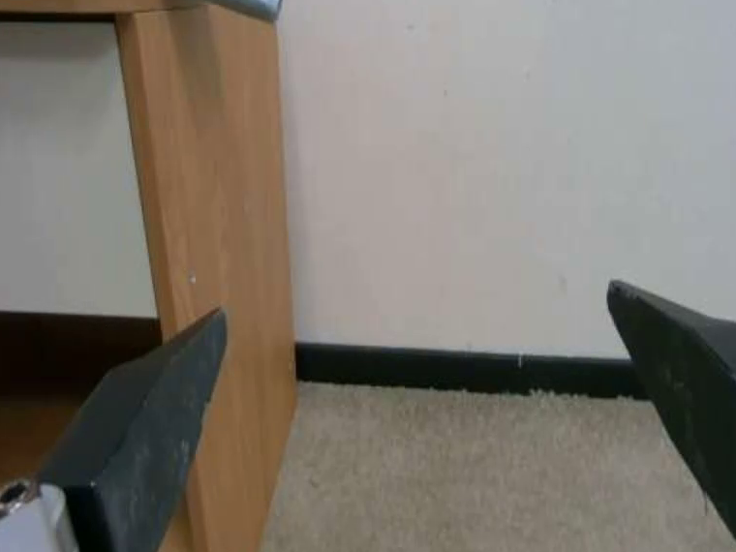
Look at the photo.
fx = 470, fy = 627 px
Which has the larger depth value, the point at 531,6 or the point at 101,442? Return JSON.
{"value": "point at 531,6"}
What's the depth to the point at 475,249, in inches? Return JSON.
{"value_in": 29.3}
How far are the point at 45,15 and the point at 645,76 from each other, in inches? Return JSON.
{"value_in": 27.4}
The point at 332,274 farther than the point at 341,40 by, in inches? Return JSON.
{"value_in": 4.9}
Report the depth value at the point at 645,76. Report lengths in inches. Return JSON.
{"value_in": 25.4}
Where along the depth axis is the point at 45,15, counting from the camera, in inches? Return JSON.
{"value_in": 11.6}
